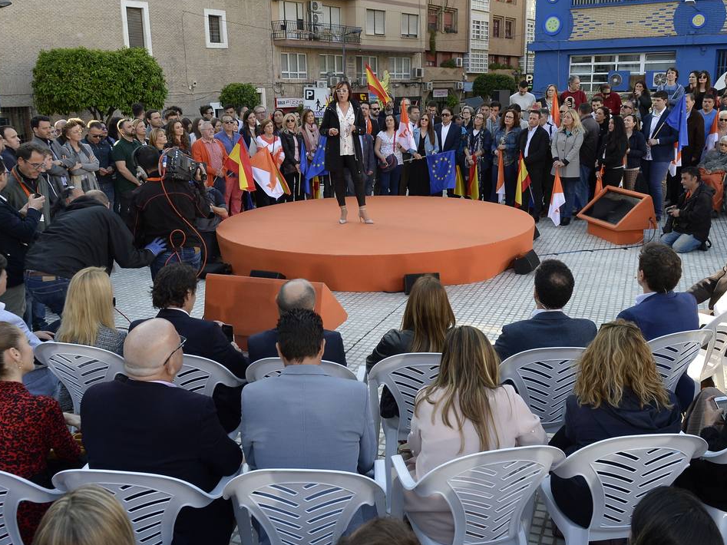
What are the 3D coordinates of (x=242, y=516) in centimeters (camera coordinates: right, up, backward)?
(-49, -99, -269)

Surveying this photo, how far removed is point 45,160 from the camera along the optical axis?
20.1 ft

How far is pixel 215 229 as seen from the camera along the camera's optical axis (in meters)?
7.99

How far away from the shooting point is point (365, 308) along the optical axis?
6669mm

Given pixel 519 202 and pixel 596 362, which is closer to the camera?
pixel 596 362

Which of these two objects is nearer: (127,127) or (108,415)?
(108,415)

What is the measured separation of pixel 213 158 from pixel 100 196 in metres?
3.93

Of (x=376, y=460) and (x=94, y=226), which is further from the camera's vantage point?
(x=94, y=226)

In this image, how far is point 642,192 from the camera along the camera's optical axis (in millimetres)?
9784

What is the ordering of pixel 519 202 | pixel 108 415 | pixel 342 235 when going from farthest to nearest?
pixel 519 202 > pixel 342 235 > pixel 108 415

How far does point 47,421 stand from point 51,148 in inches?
235

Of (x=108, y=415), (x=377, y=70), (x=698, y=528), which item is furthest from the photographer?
(x=377, y=70)

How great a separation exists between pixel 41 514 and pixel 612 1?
25.1m

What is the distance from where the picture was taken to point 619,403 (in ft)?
8.81

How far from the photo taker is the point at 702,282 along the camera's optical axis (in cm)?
520

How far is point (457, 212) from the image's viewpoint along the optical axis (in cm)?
925

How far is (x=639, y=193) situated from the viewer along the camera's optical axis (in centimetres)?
877

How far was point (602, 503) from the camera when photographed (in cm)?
262

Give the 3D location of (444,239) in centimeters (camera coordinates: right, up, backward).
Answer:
(94, 38, -752)

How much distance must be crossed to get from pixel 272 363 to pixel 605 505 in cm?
168

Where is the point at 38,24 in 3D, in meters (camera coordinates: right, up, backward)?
(-11.80, 9.02, -23.54)

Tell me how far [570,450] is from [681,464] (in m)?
0.45

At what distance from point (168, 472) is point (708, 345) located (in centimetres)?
333
